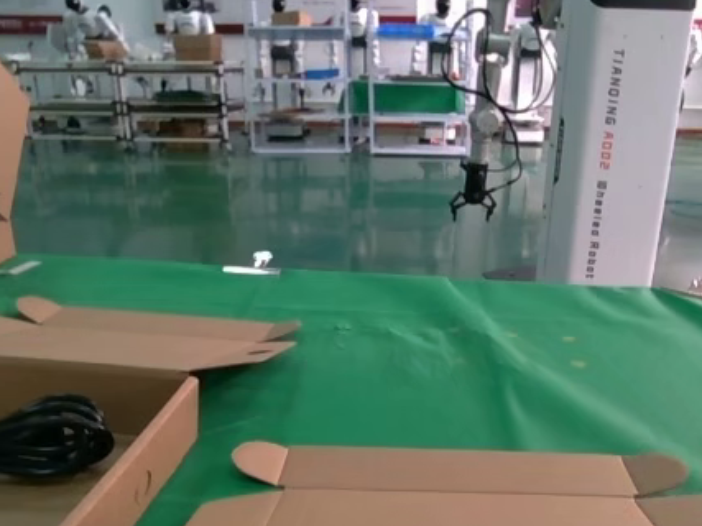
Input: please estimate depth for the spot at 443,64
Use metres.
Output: Looks like 5.23 metres.
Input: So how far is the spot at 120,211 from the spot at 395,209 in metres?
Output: Looks like 1.76 metres.
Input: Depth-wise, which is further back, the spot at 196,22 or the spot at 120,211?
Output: Farther: the spot at 196,22
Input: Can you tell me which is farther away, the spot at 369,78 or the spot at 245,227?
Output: The spot at 369,78 sits farther back.
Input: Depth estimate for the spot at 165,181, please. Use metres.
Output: The depth is 4.99 metres.
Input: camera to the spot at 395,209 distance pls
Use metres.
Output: That's 4.28 metres.
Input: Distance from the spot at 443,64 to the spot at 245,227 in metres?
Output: Around 2.35 metres.
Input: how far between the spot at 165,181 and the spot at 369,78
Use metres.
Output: About 1.83 metres.
